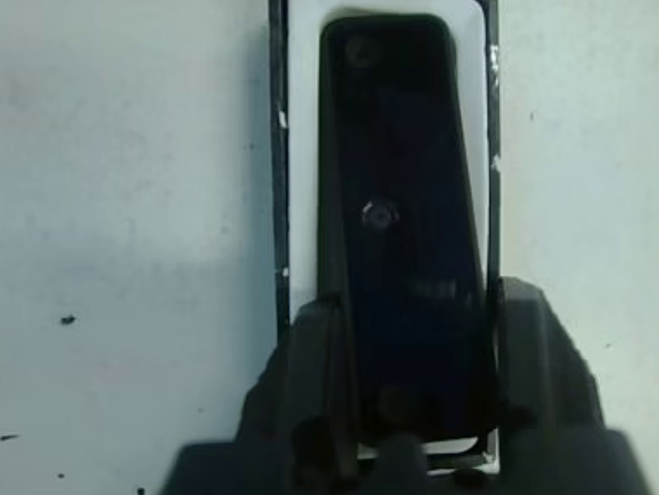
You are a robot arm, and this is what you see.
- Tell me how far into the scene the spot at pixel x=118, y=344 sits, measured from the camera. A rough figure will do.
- approx. 0.13 meters
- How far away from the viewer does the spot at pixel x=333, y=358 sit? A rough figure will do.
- approx. 0.09 meters
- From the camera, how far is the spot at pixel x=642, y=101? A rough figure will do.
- approx. 0.14 meters
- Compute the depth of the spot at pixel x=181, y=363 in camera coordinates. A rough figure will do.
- approx. 0.13 meters
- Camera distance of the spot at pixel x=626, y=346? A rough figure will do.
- approx. 0.13 meters
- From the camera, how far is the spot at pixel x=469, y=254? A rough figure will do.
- approx. 0.10 meters
